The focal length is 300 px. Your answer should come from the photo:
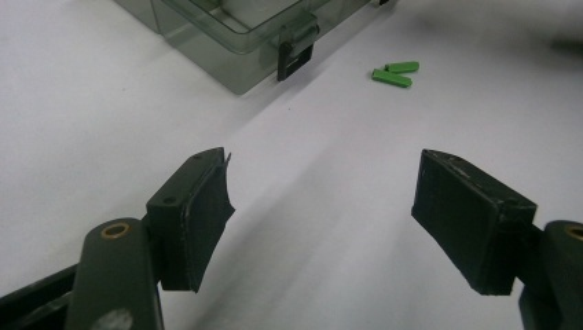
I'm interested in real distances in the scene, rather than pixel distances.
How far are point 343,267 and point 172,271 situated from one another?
0.270 ft

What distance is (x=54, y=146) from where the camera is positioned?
0.134 m

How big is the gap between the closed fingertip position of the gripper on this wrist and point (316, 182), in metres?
0.036

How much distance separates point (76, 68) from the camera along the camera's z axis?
0.512 feet

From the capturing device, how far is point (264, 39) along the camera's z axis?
13.8 cm

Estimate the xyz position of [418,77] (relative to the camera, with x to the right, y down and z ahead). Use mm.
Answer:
(84, -58, 196)

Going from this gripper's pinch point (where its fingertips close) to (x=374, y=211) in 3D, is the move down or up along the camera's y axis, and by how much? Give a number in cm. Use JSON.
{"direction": "down", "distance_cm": 2.0}

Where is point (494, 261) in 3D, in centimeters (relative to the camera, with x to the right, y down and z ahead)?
(3.9, 1.9, 5.7)

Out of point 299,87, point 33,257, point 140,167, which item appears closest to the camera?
point 33,257

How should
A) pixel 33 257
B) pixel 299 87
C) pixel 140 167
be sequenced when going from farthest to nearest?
1. pixel 299 87
2. pixel 140 167
3. pixel 33 257

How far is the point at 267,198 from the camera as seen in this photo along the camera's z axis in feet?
0.455

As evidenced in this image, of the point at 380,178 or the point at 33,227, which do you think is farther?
the point at 380,178

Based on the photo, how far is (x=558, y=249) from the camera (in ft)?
0.160

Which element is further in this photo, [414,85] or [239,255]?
[414,85]

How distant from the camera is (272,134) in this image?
15.6 centimetres

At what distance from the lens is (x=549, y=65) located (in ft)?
0.738

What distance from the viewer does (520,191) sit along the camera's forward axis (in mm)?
164

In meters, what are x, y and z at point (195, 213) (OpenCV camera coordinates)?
(-0.022, 0.011, 0.070)

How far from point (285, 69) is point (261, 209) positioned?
2.96 inches

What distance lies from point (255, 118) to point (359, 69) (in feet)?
0.259

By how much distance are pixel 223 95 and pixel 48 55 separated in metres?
0.094

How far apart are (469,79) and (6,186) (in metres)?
0.262

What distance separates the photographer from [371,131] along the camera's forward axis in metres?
0.168

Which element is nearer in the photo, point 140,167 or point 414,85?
point 140,167

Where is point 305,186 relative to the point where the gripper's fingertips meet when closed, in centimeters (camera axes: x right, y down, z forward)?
(-0.3, 0.8, 3.3)

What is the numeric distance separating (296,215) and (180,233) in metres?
0.078

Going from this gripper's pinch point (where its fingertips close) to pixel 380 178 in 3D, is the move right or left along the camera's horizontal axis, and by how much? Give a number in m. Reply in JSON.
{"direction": "right", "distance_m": 0.036}
